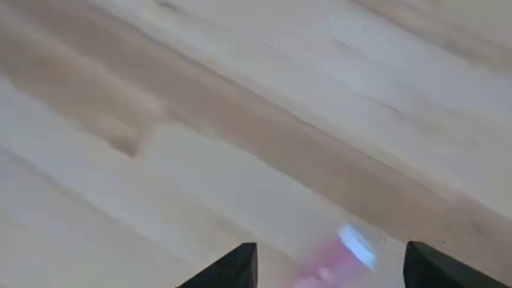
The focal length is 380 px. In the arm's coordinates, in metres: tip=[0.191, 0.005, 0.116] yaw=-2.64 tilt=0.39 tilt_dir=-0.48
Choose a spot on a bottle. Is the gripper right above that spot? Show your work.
Bottle: pixel (322, 272)
Where the gripper would land: (361, 214)
Offset right in the image ≈ -0.026 m
Offset up in the image ≈ -0.038 m
Image right, in the arm's axes = (cos(yaw), sin(yaw)) = (cos(-2.64), sin(-2.64)) = (-0.877, -0.481)
Image up, in the arm's axes = (-sin(yaw), cos(yaw)) = (0.481, -0.877)
Move = offset right × image right + offset up × image up = -0.026 × (-0.877, -0.481) + (-0.038) × (0.481, -0.877) = (0.005, 0.046) m
Goal = tip + move = (0.191, 0.005) + (0.005, 0.046) = (0.196, 0.051) m
Length of the move = √(0.005² + 0.046²) = 0.046 m
Lined up (within 0.02 m)? 0.046 ≥ 0.02, so no
